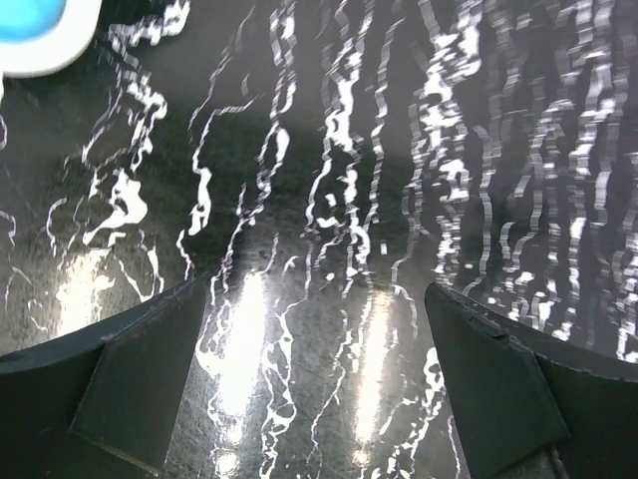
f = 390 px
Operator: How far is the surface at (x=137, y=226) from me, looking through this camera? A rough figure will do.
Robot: 29 cm
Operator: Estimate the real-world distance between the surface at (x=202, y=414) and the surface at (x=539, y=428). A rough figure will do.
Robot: 29 cm
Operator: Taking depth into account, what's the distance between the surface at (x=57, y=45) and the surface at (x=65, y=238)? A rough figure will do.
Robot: 14 cm
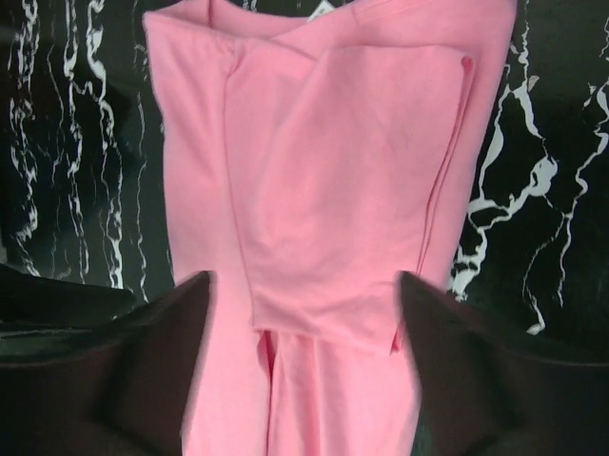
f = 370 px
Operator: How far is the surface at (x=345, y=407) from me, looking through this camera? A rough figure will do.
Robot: 26 cm
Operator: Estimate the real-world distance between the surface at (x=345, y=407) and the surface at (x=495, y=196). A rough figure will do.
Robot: 17 cm
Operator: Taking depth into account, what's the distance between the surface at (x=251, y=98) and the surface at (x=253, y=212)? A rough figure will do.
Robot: 8 cm
